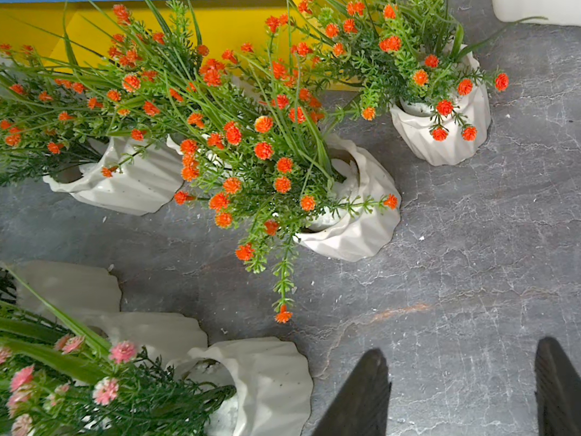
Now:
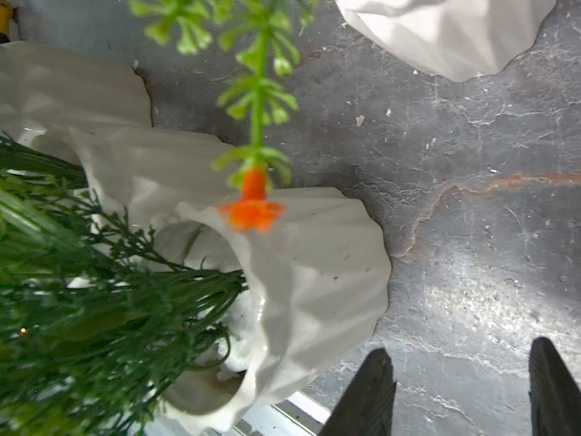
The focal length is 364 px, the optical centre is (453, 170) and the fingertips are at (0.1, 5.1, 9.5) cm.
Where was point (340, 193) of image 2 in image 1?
[278, 339]
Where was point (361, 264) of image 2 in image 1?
[295, 379]
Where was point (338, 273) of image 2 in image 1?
[282, 382]
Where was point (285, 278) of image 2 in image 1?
[254, 383]
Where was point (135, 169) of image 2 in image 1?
[141, 338]
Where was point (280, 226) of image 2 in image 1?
[251, 355]
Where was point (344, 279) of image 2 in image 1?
[285, 387]
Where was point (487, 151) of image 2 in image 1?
[370, 299]
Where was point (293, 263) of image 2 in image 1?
[258, 374]
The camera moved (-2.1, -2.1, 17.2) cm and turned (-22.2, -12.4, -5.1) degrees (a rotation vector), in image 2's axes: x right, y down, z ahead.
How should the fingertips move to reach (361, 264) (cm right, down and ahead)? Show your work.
Same point in image 1: (295, 379)
Lens distortion: small, but non-square pixels can throw off triangulation
Estimated depth ≈ 17.6 cm
Right of the camera ≈ -4.4 cm
Down from the camera ≈ 4.2 cm
From the fingertips = (right, down, depth) − fingertips = (-4.4, 4.2, 17.6) − (0.1, 5.1, 9.5) = (-4.5, -0.9, 8.1) cm
Would the fingertips close on that exact spot? no
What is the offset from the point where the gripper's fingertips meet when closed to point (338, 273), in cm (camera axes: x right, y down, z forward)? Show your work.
Same point in image 1: (282, 382)
Lens distortion: small, but non-square pixels can throw off triangulation
Estimated depth ≈ 16.0 cm
Right of the camera ≈ -5.1 cm
Down from the camera ≈ 4.2 cm
From the fingertips = (right, down, depth) − fingertips = (-5.1, 4.2, 16.0) − (0.1, 5.1, 9.5) = (-5.2, -0.9, 6.5) cm
Would the fingertips close on that exact spot? no
